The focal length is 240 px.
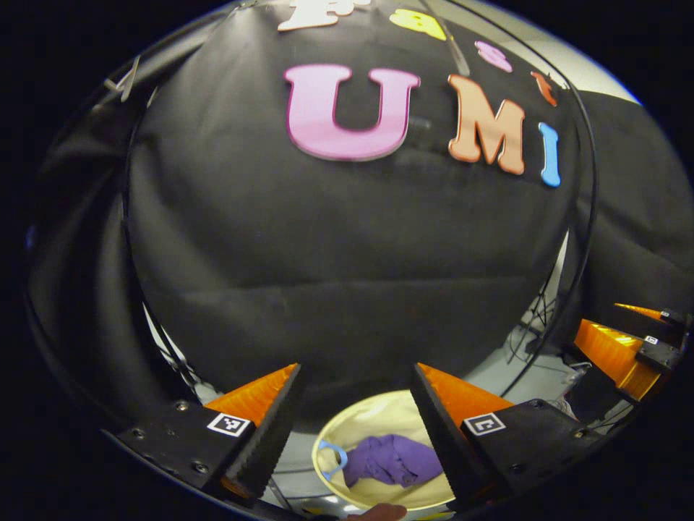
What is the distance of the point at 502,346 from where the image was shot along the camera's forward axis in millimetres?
924

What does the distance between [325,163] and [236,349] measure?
1.488ft

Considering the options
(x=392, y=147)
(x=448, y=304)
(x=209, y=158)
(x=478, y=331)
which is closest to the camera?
(x=209, y=158)

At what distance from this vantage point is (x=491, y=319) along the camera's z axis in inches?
23.56

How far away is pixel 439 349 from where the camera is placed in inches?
23.64

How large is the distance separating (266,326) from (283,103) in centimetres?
48.6

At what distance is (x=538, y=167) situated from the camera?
45.2 centimetres

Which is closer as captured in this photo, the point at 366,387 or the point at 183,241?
the point at 183,241

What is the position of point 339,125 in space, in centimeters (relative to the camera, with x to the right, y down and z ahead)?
(-1.7, -27.5, 35.0)

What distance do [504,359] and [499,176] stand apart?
3.225 feet

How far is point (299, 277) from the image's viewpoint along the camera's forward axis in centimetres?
42.6

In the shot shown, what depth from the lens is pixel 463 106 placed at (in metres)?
0.350

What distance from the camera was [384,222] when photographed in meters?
0.430

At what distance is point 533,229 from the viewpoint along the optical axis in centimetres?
51.8

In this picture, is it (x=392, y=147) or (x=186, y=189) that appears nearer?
(x=186, y=189)

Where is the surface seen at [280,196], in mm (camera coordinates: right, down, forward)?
(-115, -124, 369)

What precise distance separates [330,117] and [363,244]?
0.926ft

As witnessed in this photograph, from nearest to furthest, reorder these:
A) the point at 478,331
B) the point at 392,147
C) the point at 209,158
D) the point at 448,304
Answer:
the point at 209,158 → the point at 392,147 → the point at 448,304 → the point at 478,331

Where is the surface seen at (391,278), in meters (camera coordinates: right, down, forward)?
(0.093, 0.044, 0.475)

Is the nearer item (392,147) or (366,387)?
(392,147)

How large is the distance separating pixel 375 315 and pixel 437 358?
0.322 metres

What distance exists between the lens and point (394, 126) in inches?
14.37

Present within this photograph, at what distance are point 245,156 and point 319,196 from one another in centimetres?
15.5
